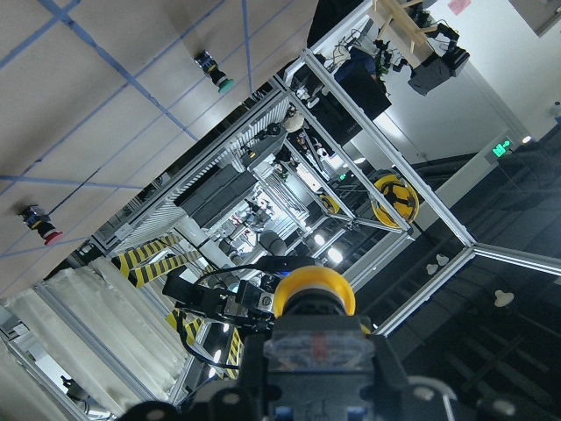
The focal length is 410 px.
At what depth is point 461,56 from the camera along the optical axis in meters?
1.88

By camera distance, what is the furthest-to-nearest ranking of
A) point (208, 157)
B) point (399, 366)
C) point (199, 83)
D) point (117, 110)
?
point (208, 157), point (199, 83), point (117, 110), point (399, 366)

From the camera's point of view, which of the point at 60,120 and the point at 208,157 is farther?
the point at 208,157

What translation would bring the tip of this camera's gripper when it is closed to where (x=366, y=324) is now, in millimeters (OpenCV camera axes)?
(23, -10, 13)

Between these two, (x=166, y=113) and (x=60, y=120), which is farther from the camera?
(x=166, y=113)

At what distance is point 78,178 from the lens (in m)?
0.85

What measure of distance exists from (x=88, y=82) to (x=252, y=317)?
1.354 ft

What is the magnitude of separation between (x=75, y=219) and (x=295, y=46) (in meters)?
0.84

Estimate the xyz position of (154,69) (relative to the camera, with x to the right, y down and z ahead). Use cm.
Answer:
(-22.0, -24.4, 69.8)

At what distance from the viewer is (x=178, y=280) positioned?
0.42 metres

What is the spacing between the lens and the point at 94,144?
30.25 inches

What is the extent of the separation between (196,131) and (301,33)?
16.94 inches

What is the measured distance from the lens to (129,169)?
3.550 ft

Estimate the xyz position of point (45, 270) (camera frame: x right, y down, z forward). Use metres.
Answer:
(-0.766, 0.188, 1.308)

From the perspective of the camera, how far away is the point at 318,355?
135 mm

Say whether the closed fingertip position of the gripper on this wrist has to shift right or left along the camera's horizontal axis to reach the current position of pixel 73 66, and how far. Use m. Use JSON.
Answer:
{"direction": "left", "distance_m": 0.280}

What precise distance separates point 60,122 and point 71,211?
1.522ft

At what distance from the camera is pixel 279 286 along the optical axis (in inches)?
7.97

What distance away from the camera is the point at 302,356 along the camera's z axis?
0.14 metres

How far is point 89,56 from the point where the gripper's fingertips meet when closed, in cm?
51.8

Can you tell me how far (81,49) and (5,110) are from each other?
11.8 centimetres

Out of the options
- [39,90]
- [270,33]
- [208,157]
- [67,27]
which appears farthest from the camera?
[208,157]

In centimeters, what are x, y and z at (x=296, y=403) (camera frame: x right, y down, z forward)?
(0.4, 6.0, 12.8)

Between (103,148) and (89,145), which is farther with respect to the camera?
(103,148)

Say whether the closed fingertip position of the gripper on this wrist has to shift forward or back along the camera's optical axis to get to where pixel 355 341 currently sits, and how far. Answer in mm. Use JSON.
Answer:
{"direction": "back", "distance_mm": 21}

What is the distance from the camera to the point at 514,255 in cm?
121.3

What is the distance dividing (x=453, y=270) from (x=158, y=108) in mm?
1091
